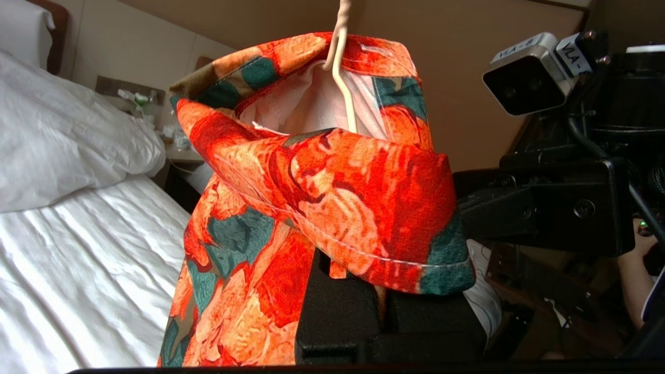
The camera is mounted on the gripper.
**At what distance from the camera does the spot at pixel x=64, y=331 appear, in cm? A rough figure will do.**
55

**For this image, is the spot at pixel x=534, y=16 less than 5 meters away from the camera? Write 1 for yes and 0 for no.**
1

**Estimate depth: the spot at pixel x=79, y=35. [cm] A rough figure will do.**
149

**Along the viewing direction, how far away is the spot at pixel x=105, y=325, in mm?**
583

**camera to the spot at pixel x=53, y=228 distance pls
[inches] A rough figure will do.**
30

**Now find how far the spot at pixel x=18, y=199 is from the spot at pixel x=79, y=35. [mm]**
1097

